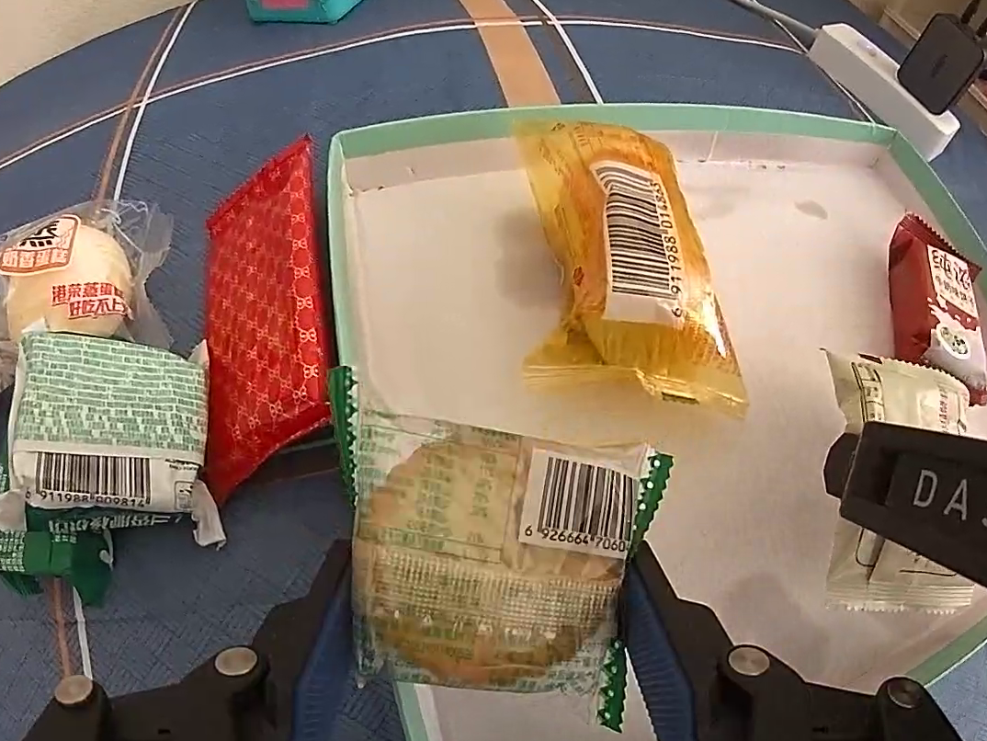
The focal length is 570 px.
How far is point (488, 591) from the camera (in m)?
0.097
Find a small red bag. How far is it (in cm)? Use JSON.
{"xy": [266, 293], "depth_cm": 16.4}
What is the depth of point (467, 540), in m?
0.099
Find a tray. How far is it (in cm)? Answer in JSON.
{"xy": [444, 273], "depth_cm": 19.4}
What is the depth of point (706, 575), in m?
0.155
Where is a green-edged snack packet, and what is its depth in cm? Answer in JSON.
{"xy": [495, 542], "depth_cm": 9.9}
